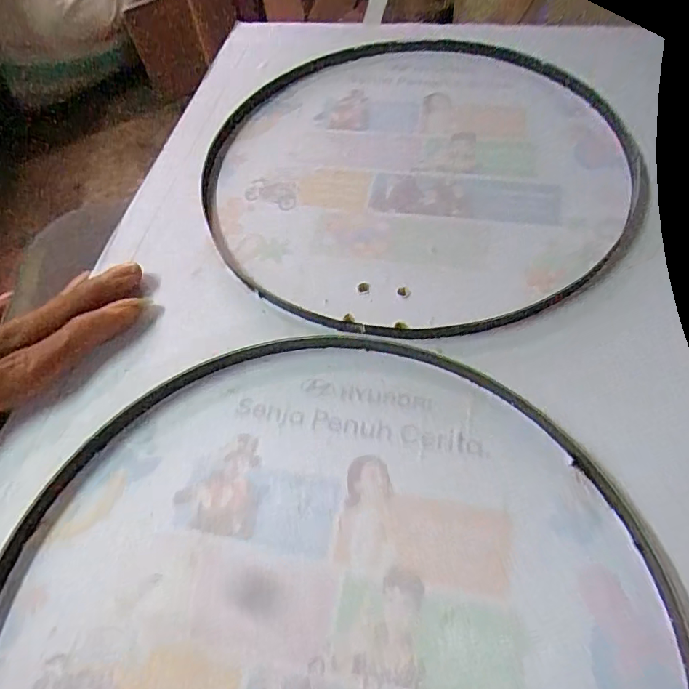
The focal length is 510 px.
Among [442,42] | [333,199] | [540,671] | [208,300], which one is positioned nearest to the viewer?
[540,671]

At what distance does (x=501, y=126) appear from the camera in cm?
25.9

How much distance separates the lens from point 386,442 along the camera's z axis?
0.584ft

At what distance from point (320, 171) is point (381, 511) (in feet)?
0.538

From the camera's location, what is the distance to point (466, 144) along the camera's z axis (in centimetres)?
25.5

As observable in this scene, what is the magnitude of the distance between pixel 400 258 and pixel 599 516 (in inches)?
4.76

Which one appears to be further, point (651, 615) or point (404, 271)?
point (404, 271)

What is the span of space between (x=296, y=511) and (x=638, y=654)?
0.341ft

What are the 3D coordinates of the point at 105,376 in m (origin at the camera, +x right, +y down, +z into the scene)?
(-0.095, 0.012, 0.203)

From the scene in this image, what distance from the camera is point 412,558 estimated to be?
15.7 centimetres

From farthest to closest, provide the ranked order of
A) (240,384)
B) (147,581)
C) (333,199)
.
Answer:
(333,199) > (240,384) > (147,581)

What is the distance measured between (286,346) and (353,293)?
0.121 feet

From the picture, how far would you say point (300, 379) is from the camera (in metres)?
0.194

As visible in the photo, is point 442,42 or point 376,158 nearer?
point 376,158

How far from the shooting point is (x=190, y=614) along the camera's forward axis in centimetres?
15.4

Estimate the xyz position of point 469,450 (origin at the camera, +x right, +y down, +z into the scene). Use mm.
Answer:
(42, 36, 174)

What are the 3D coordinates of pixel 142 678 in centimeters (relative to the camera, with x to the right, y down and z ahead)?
(-5.8, 9.6, 14.7)

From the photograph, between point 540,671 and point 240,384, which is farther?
point 240,384

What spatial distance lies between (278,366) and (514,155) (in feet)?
0.506

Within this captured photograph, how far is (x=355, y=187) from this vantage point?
0.800 ft

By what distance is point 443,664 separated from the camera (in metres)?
0.142

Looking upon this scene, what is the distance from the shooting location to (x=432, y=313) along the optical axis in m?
0.201

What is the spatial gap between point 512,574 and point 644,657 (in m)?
0.038
